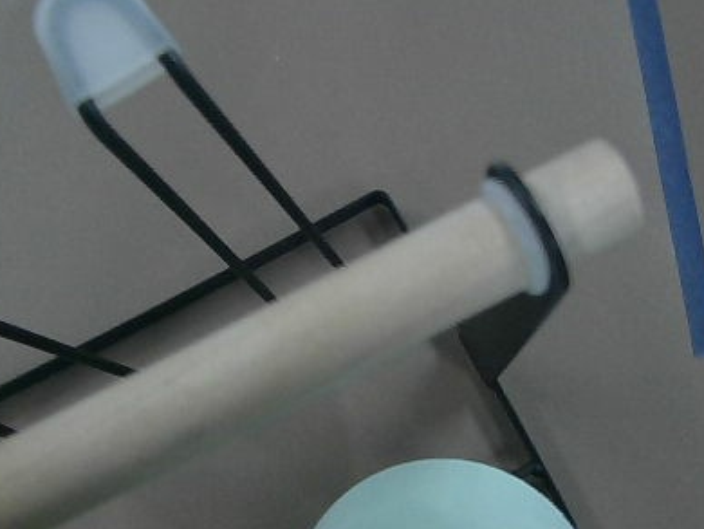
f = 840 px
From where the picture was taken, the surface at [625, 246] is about 29 centimeters away.
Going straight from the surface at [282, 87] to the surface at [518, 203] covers 22 centimeters.
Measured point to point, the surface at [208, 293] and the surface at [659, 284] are 16 centimeters apart.
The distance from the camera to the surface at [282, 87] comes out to 31 centimeters.
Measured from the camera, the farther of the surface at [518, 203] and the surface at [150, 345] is the surface at [150, 345].
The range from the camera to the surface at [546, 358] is 28 centimeters.
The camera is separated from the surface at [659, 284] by 28 centimeters.
